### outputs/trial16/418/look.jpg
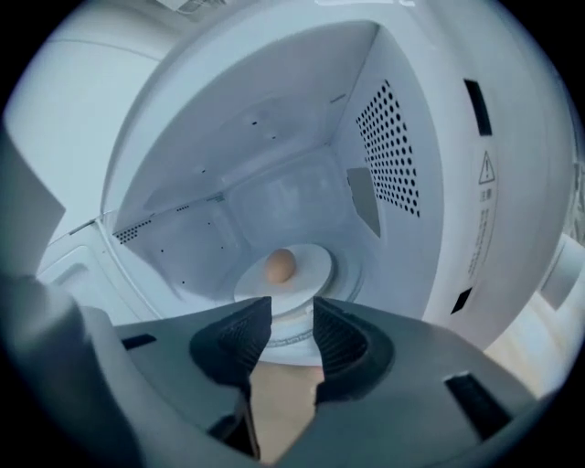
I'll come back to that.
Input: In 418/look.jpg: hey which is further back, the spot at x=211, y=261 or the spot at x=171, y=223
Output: The spot at x=211, y=261.
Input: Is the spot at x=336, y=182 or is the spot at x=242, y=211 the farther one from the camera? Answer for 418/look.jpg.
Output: The spot at x=242, y=211.
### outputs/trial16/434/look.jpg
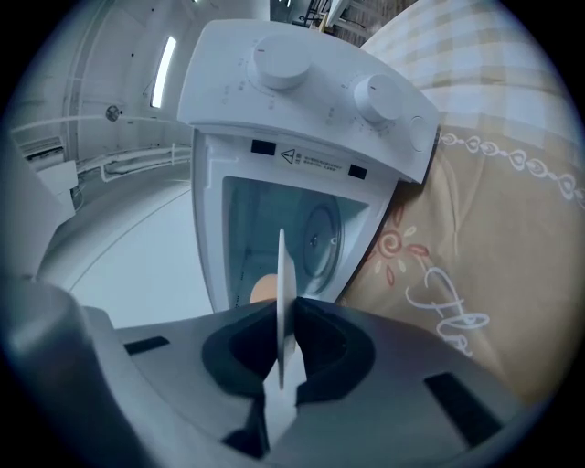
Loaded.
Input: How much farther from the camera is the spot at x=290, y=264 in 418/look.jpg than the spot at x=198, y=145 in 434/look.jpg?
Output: 75 mm.
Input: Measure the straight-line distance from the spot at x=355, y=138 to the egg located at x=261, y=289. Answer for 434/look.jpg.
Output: 157 mm.
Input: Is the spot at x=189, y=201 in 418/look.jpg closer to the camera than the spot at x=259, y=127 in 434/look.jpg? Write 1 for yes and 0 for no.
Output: 0
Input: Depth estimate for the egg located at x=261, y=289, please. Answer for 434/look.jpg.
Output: 124 mm.
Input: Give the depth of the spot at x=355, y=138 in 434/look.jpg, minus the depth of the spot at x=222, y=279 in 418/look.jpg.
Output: -165 mm.
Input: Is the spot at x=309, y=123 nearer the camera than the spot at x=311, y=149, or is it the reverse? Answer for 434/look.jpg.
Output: The spot at x=309, y=123.
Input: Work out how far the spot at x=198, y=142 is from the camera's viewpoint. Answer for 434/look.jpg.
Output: 102 mm.
